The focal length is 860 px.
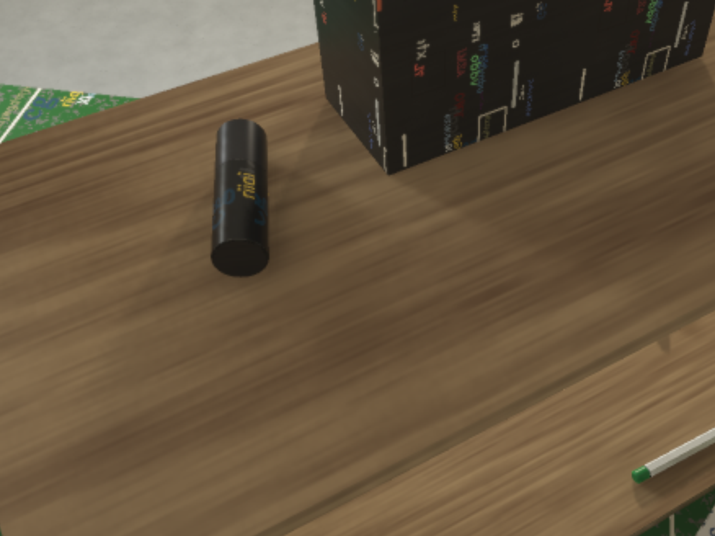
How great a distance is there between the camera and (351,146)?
38.0cm

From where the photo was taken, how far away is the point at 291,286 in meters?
0.327

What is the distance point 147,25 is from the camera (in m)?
2.181

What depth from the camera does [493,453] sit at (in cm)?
50.4

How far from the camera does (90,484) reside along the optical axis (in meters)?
0.277

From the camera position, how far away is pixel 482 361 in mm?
296

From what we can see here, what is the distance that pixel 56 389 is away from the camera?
0.996ft
